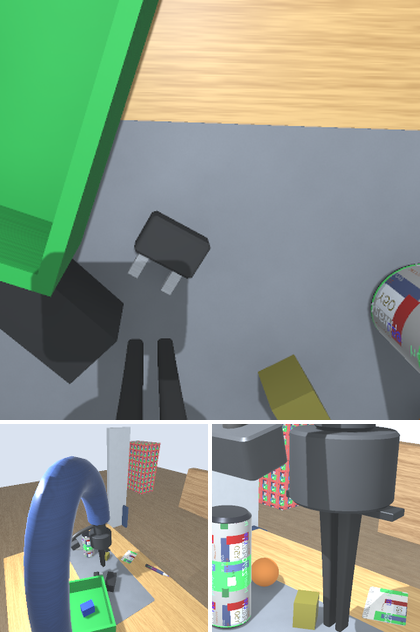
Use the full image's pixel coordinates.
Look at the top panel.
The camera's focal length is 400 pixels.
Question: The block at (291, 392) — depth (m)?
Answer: The estimated depth of the block at (291, 392) from the camera is 0.236 metres.

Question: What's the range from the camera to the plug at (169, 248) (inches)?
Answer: In this image, the depth of the plug at (169, 248) is roughly 8.6 inches.

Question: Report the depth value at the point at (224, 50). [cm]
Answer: The camera sees the point at (224, 50) at a depth of 21.0 centimetres.

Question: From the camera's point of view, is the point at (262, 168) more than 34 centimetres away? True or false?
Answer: False.

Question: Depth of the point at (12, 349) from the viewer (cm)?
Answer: Measured from the camera, the point at (12, 349) is 23.8 centimetres away.

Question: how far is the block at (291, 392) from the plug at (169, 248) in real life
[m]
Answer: The Euclidean distance from the plug at (169, 248) to the block at (291, 392) measures 0.110 metres.

